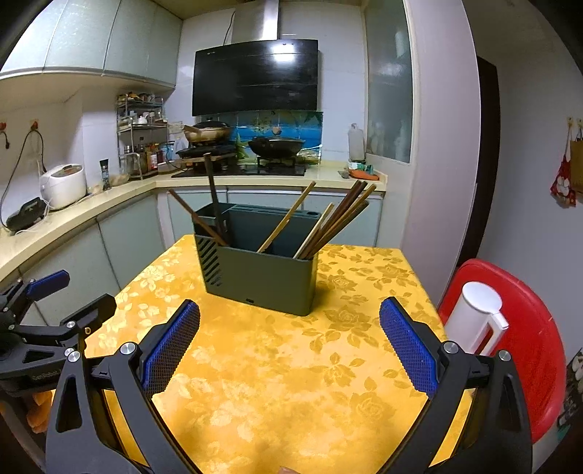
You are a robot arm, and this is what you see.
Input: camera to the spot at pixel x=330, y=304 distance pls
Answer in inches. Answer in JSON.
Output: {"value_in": 15.8}
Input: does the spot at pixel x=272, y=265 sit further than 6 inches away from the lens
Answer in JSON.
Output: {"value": true}
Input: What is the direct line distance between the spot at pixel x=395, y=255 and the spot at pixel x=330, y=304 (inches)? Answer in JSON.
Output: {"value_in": 11.2}
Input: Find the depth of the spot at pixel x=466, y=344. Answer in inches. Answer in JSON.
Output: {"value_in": 15.9}
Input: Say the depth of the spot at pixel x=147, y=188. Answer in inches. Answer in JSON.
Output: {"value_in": 38.6}
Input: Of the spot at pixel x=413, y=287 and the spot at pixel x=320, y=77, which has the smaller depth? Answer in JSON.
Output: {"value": "spot at pixel x=413, y=287"}
